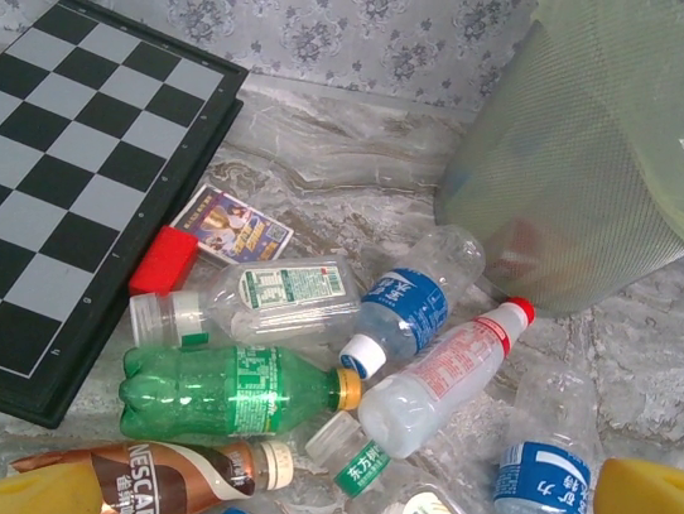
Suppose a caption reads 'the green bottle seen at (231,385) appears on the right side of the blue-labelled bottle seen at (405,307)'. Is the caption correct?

no

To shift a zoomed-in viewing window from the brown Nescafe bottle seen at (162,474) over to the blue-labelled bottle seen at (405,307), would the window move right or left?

right

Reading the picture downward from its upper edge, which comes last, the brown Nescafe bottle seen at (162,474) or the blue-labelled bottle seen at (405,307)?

the brown Nescafe bottle

